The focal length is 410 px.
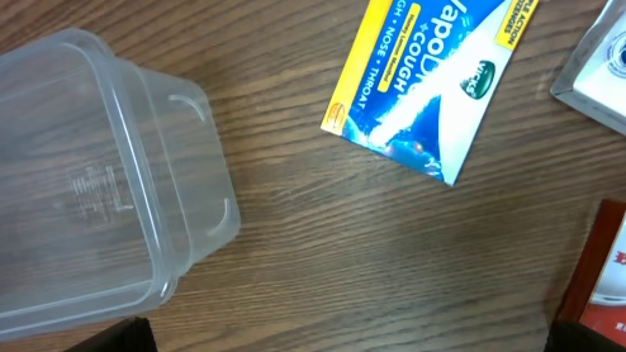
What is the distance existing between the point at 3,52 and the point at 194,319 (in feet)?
0.824

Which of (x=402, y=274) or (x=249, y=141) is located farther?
(x=249, y=141)

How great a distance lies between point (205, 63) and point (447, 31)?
15.9 cm

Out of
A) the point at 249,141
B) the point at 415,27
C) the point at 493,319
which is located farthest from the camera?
the point at 249,141

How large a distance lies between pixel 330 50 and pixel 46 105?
225mm

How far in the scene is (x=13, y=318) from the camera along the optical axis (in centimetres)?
24.9

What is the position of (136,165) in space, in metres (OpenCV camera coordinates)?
(-0.078, -0.005, 0.188)

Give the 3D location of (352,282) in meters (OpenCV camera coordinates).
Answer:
(0.027, 0.070, 0.267)

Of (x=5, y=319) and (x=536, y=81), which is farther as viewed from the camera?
(x=5, y=319)

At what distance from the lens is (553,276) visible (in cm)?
22.9

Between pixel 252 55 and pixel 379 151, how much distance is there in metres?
0.109

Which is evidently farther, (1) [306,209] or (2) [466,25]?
(1) [306,209]

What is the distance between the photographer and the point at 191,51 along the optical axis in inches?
11.22

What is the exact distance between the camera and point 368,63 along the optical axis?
0.223 meters

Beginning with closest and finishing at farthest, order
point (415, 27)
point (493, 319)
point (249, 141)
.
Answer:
point (415, 27) → point (493, 319) → point (249, 141)

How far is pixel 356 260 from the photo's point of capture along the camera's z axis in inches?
10.41

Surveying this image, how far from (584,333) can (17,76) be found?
26.2 centimetres

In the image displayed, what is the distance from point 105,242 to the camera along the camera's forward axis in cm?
32.3

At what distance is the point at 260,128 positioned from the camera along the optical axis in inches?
10.85

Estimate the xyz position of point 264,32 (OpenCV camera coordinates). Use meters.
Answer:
(-0.030, -0.091, 0.268)

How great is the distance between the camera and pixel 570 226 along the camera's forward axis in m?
0.224

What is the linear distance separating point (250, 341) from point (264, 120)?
0.157 m

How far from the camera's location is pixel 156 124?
214 millimetres
